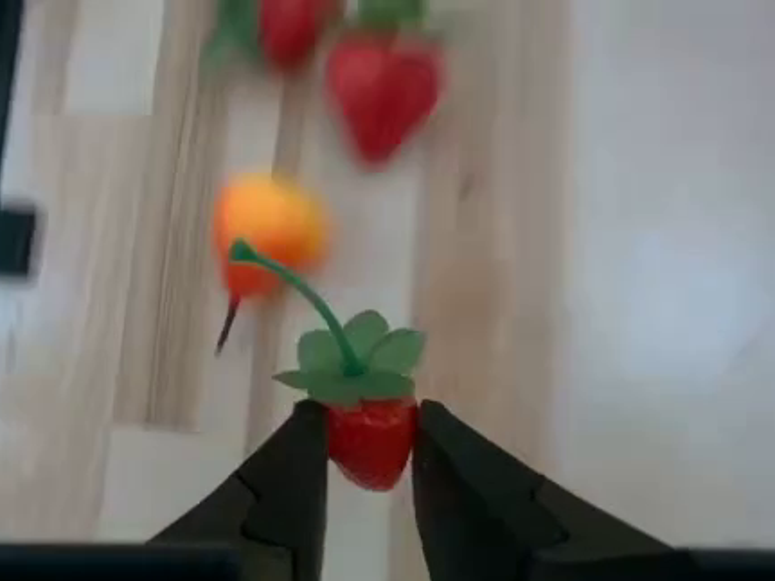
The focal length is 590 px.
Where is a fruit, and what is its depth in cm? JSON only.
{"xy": [360, 357], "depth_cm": 11.1}
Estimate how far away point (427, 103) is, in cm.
15.5
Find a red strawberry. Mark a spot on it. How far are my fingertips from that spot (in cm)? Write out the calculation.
Where the fingertips would meet: pixel (371, 427), depth ≈ 10.9 cm
Red strawberry: pixel (383, 69), depth ≈ 14.4 cm
Forward = object depth − fingertip depth = 14.4 − 10.9 = 3.5 cm
Right of the fingertips ≈ 0.6 cm
Down from the fingertips ≈ -8.2 cm
Total distance = √(forward² + right² + down²) = √(3.5² + 0.6² + (-8.2)²) = 8.9 cm
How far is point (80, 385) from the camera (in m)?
0.184
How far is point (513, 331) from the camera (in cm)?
15.7
